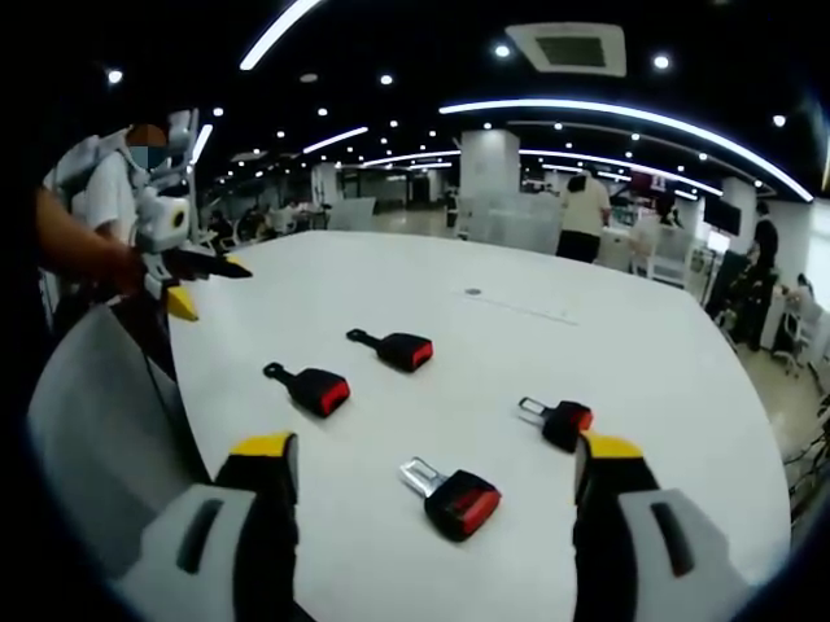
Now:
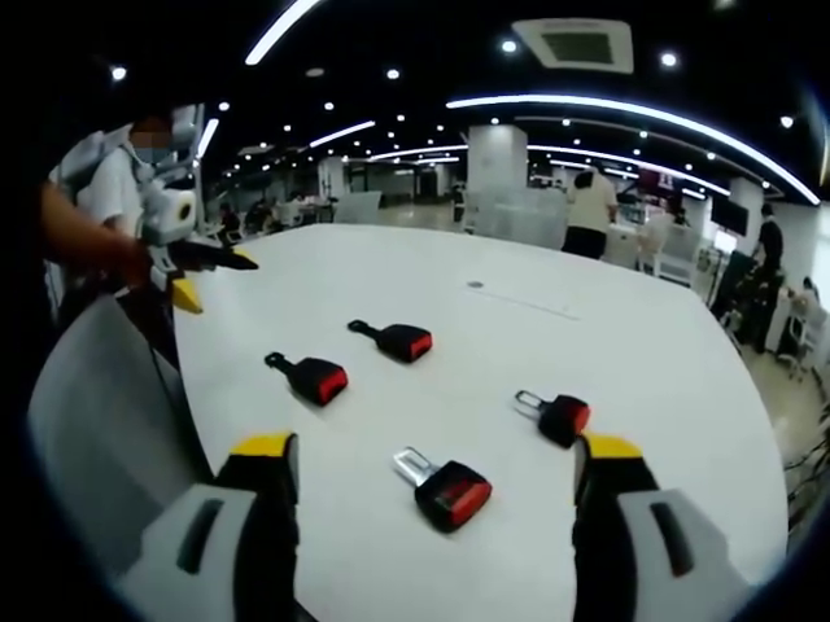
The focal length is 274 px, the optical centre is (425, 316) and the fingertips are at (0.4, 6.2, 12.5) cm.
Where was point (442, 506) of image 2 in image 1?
[452, 515]
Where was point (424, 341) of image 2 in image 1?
[425, 350]
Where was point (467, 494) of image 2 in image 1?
[477, 503]
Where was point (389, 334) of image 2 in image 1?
[390, 343]
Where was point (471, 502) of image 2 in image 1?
[481, 510]
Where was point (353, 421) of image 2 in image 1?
[356, 432]
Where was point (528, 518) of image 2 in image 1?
[535, 524]
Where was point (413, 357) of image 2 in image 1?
[414, 365]
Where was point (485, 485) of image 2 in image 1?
[495, 493]
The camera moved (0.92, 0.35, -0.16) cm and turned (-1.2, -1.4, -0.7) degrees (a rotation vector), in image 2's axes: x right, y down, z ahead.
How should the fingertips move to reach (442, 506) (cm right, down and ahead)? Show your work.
Match in image 1: (452, 515)
Lens distortion: too large to triangulate
Depth by eye ≈ 16.6 cm
Right of the camera ≈ 1.3 cm
Down from the camera ≈ 14.0 cm
From the fingertips = (right, down, depth) − fingertips = (1.3, 14.0, 16.6) − (0.4, 6.2, 12.5) = (0.9, 7.8, 4.1) cm
Between the fingers? no
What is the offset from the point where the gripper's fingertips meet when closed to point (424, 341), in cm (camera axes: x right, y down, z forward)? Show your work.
Match in image 1: (425, 350)
Lens distortion: small
Without the rotation = (425, 350) rotated by (1.2, 1.4, 0.7) degrees = (431, 344)
Shift in x = 431 − 424 = 7 px, too small to triangulate
Depth by eye ≈ 37.5 cm
Right of the camera = (x − centre x) × depth / focal length = (424 − 425) × 37.5 / 274 = -0.1 cm
Down from the camera = (y − centre y) × depth / focal length = (341 − 316) × 37.5 / 274 = 3.4 cm
From the fingertips = (right, down, depth) − fingertips = (-0.1, 3.4, 37.5) − (0.4, 6.2, 12.5) = (-0.5, -2.8, 25.0) cm
Between the fingers? no
